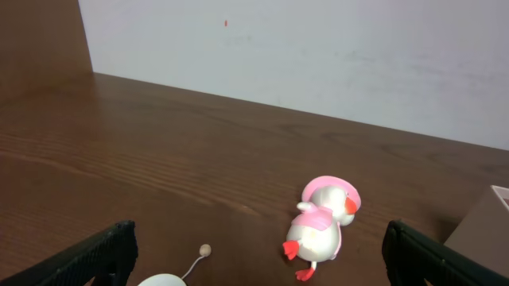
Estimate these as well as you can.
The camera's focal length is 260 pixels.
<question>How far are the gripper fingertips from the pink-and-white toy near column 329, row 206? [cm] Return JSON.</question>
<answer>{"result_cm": 21.2}</answer>
